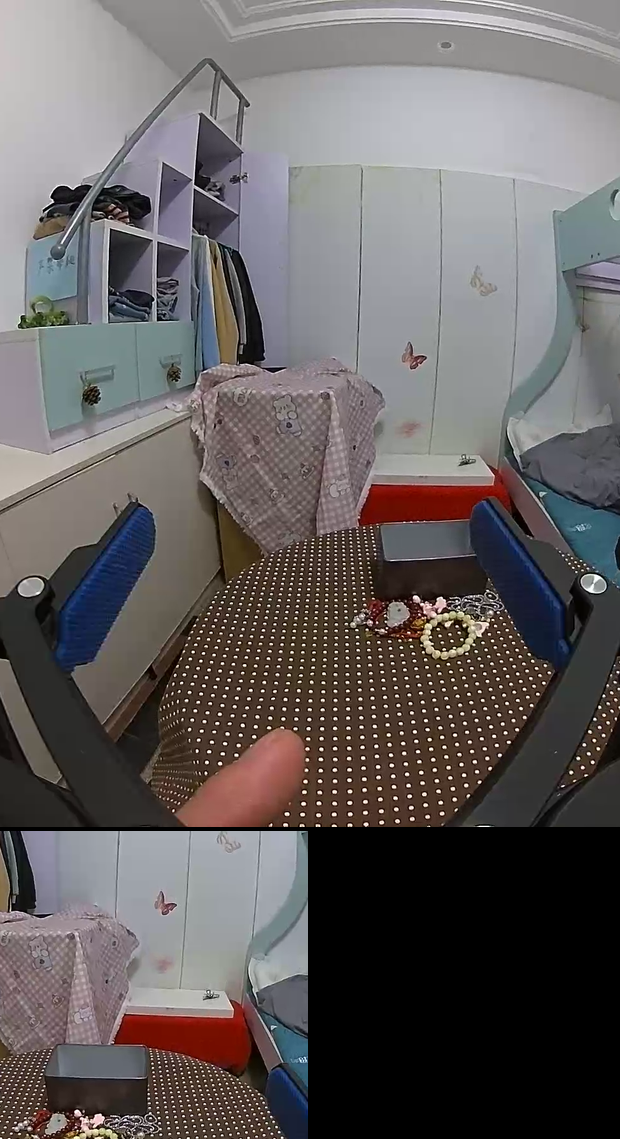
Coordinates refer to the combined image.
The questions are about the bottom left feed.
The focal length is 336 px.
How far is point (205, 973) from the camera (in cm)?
189.8
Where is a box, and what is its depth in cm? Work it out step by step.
Location: (97, 1081)
Edge pixels: (44, 1078), (148, 1081)
Size in pixels = sqrt((148 - 44)^2 + (1081 - 1078)^2) = 104 px
True size ≈ 13.9 cm
Depth = focal length * true size / size in pixels = 336 * 13.9 / 104 = 44.9 cm
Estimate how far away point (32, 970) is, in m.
1.224
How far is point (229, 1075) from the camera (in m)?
0.533
